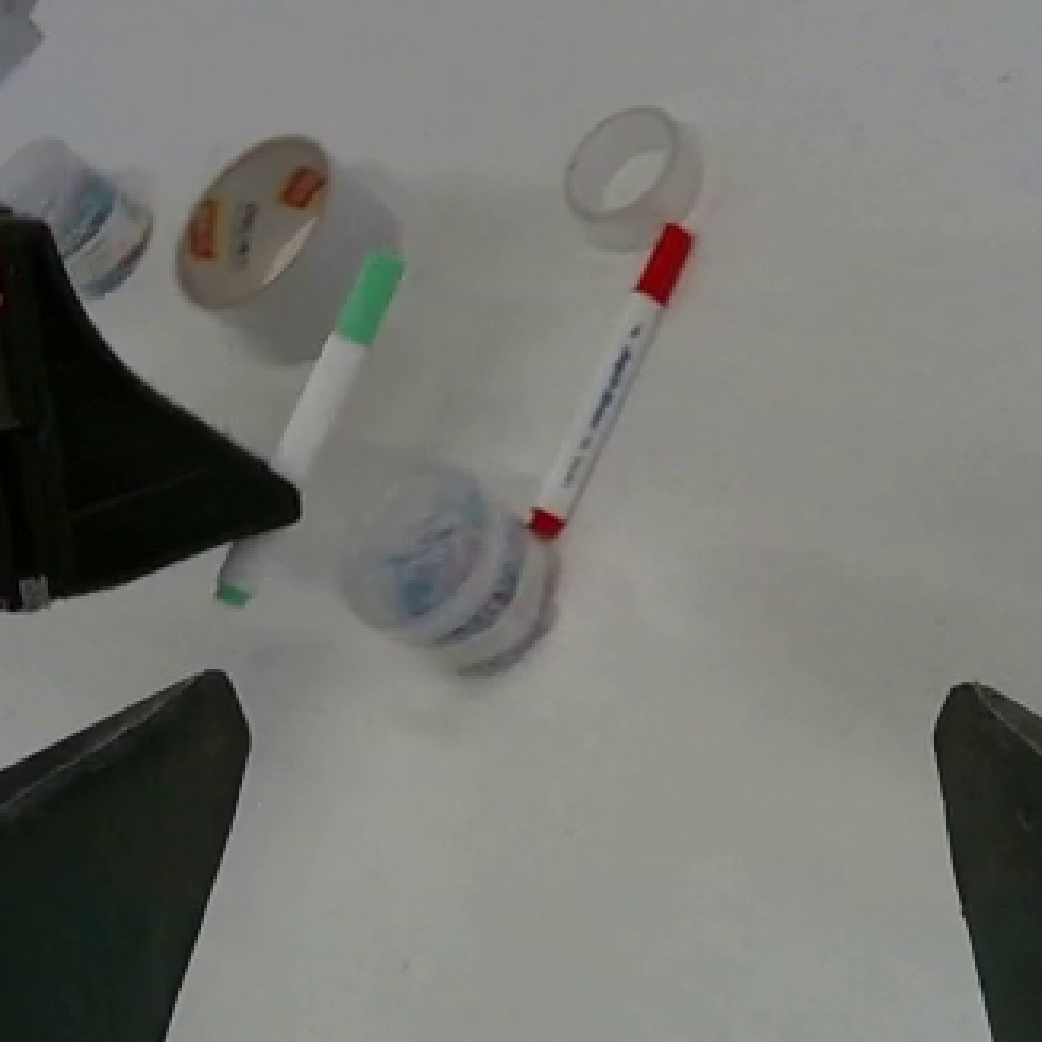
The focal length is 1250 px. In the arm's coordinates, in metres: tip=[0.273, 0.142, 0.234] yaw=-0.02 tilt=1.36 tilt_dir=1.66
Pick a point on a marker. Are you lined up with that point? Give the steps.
Marker: pixel (651, 294)
Where the gripper would land if lowered vertically: (1001, 955)
Error right in the image ≈ -0.095 m
Error up in the image ≈ 0.235 m
Image right, in the arm's axes = (cos(yaw), sin(yaw)) = (cos(-0.02), sin(-0.02)) = (1.000, -0.020)
Image up, in the arm's axes = (-sin(yaw), cos(yaw)) = (0.020, 1.000)
Move = error right × image right + error up × image up = -0.095 × (1.000, -0.020) + 0.235 × (0.020, 1.000) = (-0.090, 0.237) m
Target = tip + move = (0.273, 0.142) + (-0.090, 0.237) = (0.183, 0.379) m
Distance to move = √((-0.090)² + 0.237²) = 0.254 m
Lined up (within 0.02 m)? 0.254 ≥ 0.02, so no
